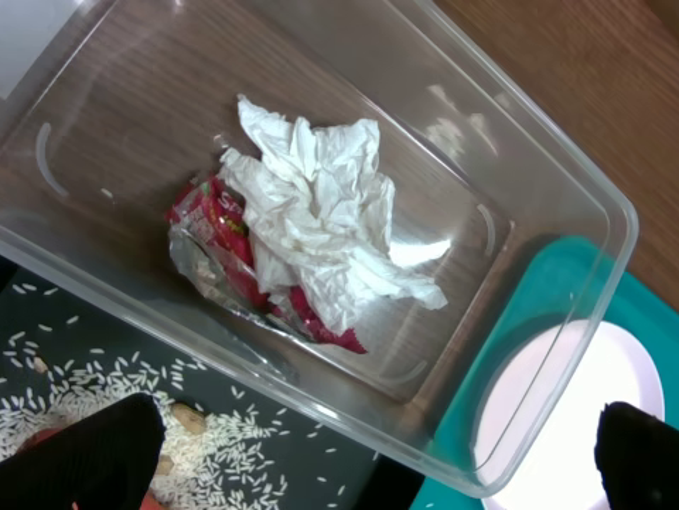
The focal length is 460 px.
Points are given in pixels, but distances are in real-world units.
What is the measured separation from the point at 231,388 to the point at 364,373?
8.9cm

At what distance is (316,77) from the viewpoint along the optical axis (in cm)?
29.8

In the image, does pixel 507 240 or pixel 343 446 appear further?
pixel 507 240

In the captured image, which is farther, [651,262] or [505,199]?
[651,262]

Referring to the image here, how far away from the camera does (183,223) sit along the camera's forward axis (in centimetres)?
25.5

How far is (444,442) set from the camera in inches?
12.73

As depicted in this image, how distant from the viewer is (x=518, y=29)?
0.343m

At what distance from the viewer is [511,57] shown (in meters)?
0.343

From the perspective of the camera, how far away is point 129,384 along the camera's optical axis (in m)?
0.275

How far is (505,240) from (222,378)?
0.746ft

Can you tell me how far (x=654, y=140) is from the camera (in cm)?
38.9

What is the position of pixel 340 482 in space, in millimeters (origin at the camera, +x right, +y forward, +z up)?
(1, 316, -157)

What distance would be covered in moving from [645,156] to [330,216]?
31.1 cm

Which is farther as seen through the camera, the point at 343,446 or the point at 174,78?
the point at 343,446

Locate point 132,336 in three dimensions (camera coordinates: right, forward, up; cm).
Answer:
(-11.8, 27.4, -4.7)

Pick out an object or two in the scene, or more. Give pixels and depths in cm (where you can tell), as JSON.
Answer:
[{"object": "clear tub", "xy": [548, 184]}, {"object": "napkin", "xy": [323, 213], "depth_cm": 26.7}]

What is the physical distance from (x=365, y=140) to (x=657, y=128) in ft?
0.979

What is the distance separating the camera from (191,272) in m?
0.260
